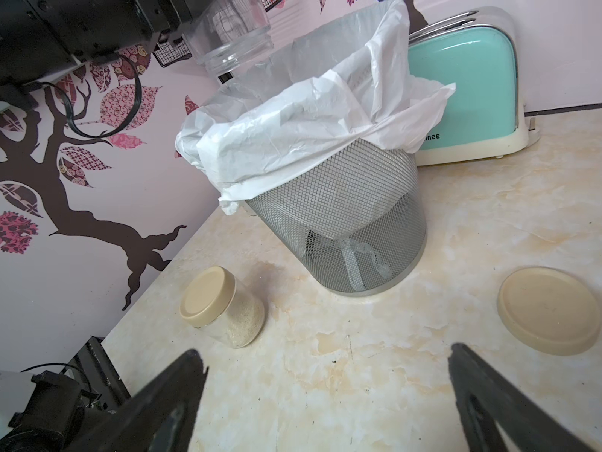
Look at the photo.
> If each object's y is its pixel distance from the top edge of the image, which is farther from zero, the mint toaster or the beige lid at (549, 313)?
the beige lid
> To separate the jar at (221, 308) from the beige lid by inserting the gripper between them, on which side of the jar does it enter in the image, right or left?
right
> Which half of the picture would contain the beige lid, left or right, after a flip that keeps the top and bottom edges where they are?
left
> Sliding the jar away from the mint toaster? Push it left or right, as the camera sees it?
left
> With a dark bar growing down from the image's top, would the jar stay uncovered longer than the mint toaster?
yes
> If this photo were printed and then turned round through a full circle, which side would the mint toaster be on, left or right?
right
